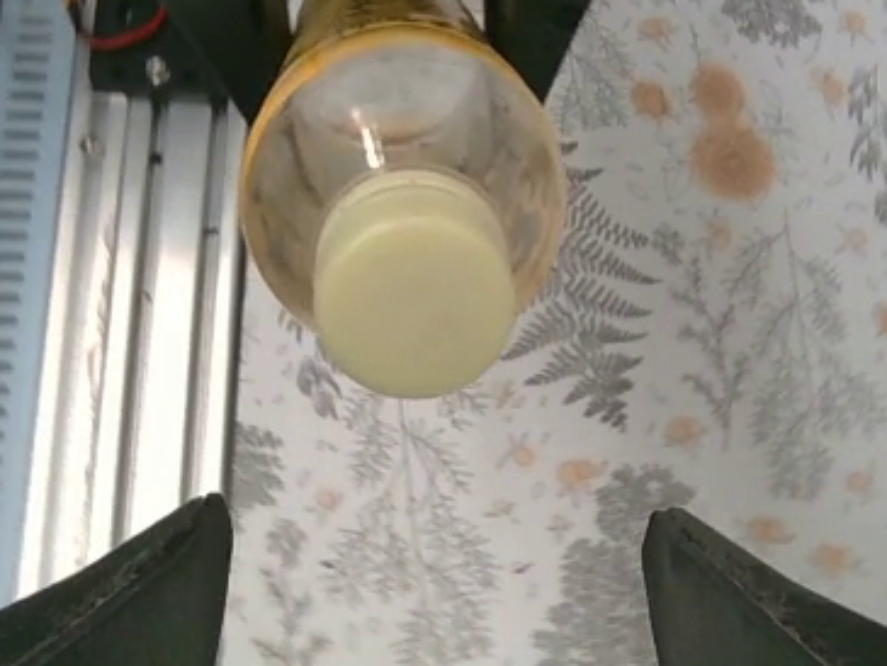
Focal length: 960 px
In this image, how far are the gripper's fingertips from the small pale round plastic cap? Approximately 41 millimetres
